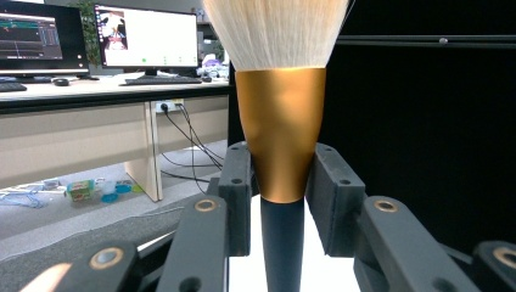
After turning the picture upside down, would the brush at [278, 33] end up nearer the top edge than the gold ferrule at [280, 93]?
No.
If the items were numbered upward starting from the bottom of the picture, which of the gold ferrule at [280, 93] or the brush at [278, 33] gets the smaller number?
The gold ferrule.
